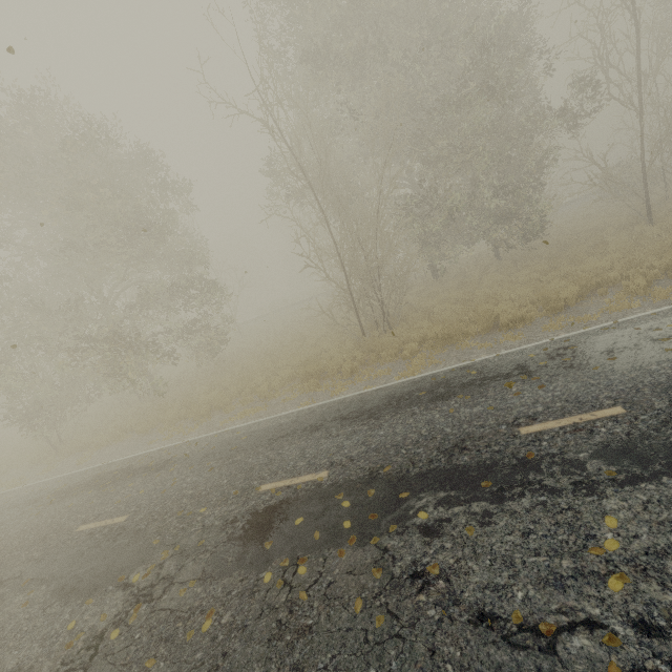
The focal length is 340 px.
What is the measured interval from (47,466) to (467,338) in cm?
1842

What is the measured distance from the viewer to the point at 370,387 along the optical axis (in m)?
10.1

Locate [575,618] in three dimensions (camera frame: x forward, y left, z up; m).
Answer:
(3.07, -2.19, -2.59)

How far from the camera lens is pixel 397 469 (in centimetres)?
579

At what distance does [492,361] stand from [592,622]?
6.03 meters

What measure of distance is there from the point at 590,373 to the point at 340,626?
601 centimetres

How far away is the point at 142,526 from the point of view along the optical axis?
7.06m

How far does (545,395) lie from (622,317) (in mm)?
4349

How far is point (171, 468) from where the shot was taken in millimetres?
9289

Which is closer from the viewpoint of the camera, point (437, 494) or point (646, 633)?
point (646, 633)

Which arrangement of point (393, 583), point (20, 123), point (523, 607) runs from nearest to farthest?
point (523, 607)
point (393, 583)
point (20, 123)

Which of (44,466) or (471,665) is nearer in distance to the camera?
(471,665)

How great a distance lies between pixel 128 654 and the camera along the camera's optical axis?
14.5ft

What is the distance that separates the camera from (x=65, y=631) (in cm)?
517

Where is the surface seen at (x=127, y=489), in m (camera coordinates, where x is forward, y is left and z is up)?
(9.06, 5.62, -4.15)

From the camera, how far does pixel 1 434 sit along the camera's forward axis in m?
28.8

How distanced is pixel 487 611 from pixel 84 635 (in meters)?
5.72

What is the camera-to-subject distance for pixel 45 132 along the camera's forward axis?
615 inches

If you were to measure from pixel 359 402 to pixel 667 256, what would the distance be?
34.5ft

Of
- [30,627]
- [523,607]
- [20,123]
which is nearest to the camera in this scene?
[523,607]

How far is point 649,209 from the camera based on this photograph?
1557cm

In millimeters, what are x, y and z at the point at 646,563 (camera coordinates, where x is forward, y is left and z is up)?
(3256, -3007, -2203)

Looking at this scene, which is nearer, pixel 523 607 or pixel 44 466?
pixel 523 607
